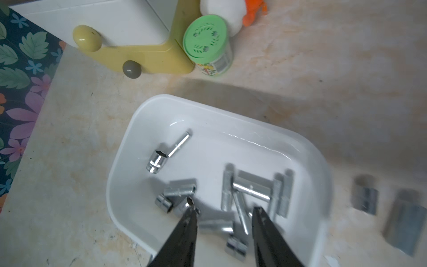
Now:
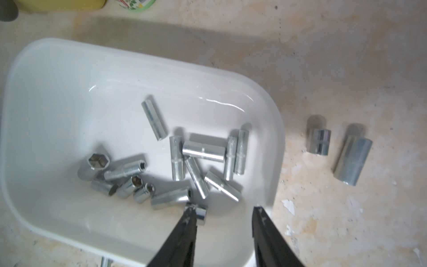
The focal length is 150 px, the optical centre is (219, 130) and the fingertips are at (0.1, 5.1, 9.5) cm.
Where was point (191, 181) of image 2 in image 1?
[236, 214]
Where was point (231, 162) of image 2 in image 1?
[275, 204]
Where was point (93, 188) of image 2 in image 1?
[157, 204]
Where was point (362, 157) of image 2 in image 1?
[417, 226]
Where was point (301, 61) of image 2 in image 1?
[345, 124]
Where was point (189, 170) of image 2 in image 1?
[236, 204]
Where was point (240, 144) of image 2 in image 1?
[285, 188]
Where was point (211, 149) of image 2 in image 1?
[259, 188]
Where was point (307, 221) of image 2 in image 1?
out of view
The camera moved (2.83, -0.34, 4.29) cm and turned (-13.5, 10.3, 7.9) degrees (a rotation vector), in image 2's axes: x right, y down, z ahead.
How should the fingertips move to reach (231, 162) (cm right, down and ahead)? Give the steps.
Same point in image 1: (275, 204)
Lens distortion: small
Without the rotation = (275, 204) rotated by (13.5, -10.3, -7.9) degrees = (249, 156)
Parallax in x = 249 - 231 = 18 px
Pixels from centre = 249 - 219 = 30 px
Depth = (focal length * move right - pixels from centre * move ahead) / parallax = (150 * 2.83 - 30 * 4.29) / 18 = (424.5 - 128.7) / 18 = 295.8 / 18 = 16.4 cm
Right of the camera ~ 1.3 cm
Down from the camera ~ 3.3 cm
Offset = (right, down, depth) - fingertips = (1.3, 3.3, 16.4) - (0.1, 5.1, 9.5) = (1.2, -1.8, 6.9) cm
Is that point where the fingertips would close? no
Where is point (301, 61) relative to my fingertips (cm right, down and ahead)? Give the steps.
Same point in image 1: (345, 124)
Lens distortion: small, but non-square pixels can throw off triangulation
Depth ~ 16.6 cm
Right of the camera ~ 9.1 cm
Down from the camera ~ -7.2 cm
Offset = (right, down, depth) - fingertips = (9.1, -7.2, 16.6) - (0.1, 5.1, 9.5) = (9.0, -12.3, 7.1) cm
Is that point where the fingertips would close? no
